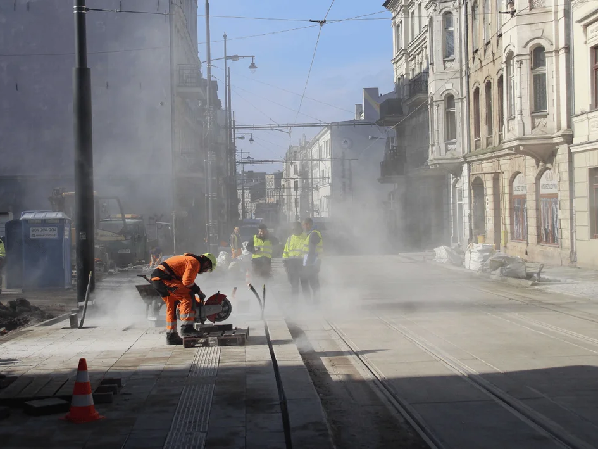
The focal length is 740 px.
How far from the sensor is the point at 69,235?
20414 mm

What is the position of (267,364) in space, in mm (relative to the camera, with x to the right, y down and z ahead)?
(-348, 1533, 8143)

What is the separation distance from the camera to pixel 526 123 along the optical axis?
24701 mm

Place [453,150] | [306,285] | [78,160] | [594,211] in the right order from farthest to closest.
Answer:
[453,150] → [594,211] → [306,285] → [78,160]

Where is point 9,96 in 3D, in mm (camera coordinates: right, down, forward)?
(-13652, -6033, 34804)

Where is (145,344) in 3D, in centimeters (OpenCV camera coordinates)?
(-204, 160, 984)

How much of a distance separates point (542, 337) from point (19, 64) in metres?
31.1

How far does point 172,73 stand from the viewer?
117 ft

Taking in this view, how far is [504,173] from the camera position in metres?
28.7

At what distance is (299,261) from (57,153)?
23.8 meters

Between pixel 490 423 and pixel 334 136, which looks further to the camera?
pixel 334 136

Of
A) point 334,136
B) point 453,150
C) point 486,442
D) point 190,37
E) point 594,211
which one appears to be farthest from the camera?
point 334,136

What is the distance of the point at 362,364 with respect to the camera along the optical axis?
8643 millimetres

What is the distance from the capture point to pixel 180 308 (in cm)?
963

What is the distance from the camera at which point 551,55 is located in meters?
24.3

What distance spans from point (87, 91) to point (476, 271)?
14700 mm

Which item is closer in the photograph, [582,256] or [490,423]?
[490,423]

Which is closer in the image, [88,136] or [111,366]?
[111,366]

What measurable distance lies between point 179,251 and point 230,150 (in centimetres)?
2234

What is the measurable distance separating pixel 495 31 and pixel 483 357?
2236cm

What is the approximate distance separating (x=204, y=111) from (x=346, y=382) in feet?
122

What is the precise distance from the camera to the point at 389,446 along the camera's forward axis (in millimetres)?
5512

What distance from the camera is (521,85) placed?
25106 millimetres
